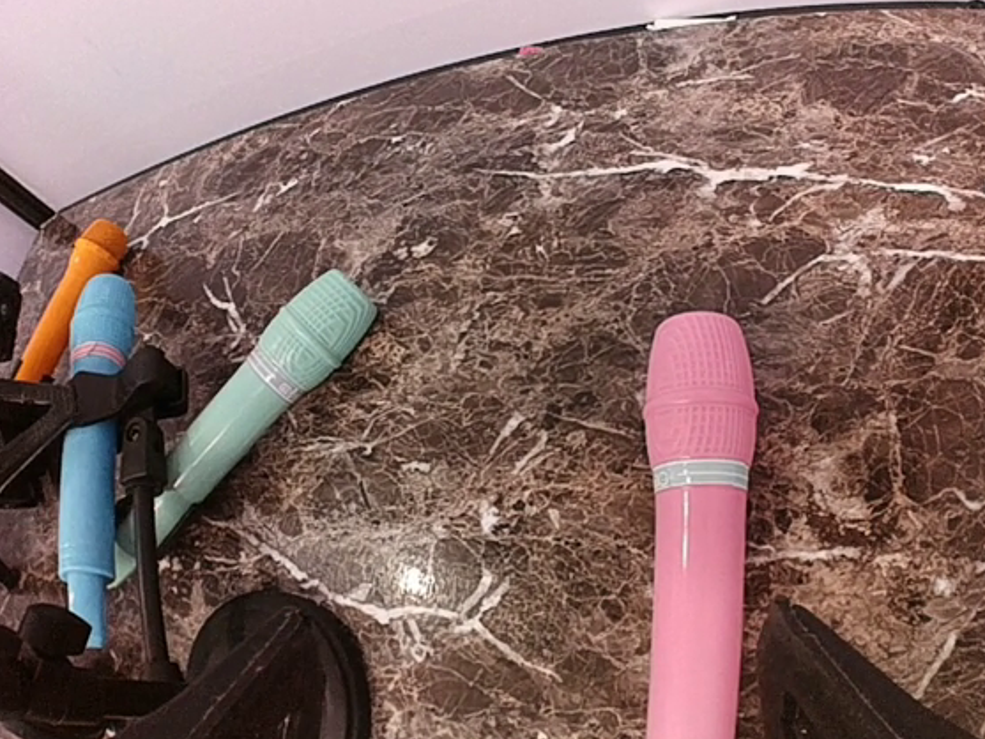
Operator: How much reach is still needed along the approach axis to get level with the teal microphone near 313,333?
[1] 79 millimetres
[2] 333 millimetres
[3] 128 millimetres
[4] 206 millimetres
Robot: 4
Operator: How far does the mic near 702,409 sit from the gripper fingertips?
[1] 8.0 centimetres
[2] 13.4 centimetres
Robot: 2
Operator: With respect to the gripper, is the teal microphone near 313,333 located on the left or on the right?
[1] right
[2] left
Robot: 2
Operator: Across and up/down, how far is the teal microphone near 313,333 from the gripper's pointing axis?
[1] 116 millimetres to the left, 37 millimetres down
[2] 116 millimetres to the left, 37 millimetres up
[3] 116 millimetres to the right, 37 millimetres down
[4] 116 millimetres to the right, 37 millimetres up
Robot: 1
